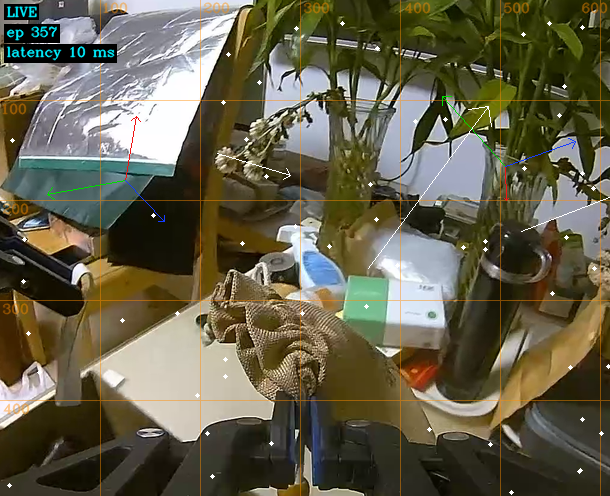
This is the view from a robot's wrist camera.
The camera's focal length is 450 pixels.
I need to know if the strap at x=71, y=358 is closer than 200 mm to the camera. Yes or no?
No
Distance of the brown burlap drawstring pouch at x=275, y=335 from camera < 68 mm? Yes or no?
No
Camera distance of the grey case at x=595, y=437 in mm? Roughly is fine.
388
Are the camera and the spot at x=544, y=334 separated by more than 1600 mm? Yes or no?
No
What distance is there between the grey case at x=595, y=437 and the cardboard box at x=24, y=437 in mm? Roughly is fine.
547
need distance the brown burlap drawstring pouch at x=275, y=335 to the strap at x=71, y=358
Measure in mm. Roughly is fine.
169
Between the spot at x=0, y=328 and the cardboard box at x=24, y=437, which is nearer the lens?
cardboard box at x=24, y=437
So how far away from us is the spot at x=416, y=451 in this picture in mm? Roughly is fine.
81
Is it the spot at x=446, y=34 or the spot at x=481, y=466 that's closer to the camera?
spot at x=481, y=466
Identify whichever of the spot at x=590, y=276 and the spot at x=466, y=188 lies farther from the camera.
spot at x=466, y=188
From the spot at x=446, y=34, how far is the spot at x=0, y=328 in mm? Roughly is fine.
1154
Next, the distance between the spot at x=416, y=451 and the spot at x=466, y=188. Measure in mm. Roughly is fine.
1163
